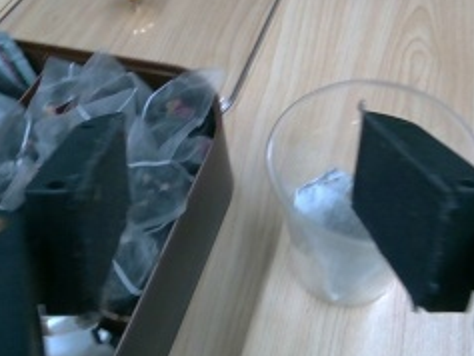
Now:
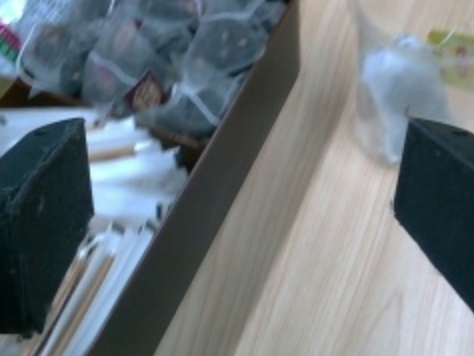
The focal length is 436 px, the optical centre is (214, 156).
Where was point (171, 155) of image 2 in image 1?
[89, 331]
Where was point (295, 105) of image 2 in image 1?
[230, 231]
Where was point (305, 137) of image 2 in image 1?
[242, 269]
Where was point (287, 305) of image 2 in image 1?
out of view
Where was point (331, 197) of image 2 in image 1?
[272, 341]
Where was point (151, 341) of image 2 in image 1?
out of view
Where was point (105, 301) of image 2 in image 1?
out of view
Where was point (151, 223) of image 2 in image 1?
out of view
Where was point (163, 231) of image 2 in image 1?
out of view
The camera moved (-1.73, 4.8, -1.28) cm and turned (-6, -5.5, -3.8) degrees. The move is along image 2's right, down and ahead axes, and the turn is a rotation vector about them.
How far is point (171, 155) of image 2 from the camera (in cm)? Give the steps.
In image 1: (89, 331)
Lens distortion: small
With the camera's turn undone = (89, 331) rotated by (6, 5.5, 3.8) degrees = (128, 270)
Shift in y = 270 - 155 = 115 px
Pixels from centre = 270 - 156 = 114 px
Depth = (focal length × move down - pixels from centre × move ahead) / shift = (436 × 4.8 - 114 × (-1.28)) / 115 = (2092.8 - (-145.92)) / 115 = 2238.72 / 115 = 19.5 cm
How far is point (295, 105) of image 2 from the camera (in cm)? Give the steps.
In image 1: (230, 231)
Lens distortion: small
With the camera's turn undone = (230, 231) rotated by (6, 5.5, 3.8) degrees = (268, 187)
Shift in y = 187 - 105 = 82 px
Pixels from centre = 187 - 156 = 31 px
Depth = (focal length × move down - pixels from centre × move ahead) / shift = (436 × 4.8 - 31 × (-1.28)) / 82 = (2092.8 - (-39.68)) / 82 = 2132.48 / 82 = 26.0 cm
